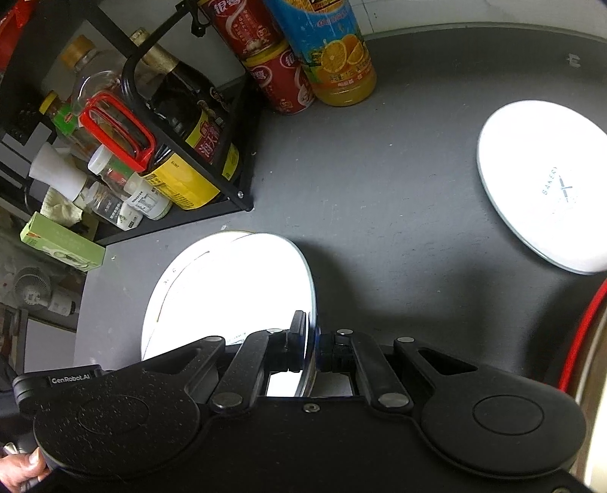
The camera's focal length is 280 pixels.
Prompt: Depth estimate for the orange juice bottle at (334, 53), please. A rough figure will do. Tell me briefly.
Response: Looks like 23cm.

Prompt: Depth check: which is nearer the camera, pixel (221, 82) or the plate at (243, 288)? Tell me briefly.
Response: The plate at (243, 288) is closer.

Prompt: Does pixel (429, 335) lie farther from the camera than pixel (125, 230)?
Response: no

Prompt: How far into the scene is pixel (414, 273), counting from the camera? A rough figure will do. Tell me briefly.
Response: Pixel (414, 273) sits about 20cm away.

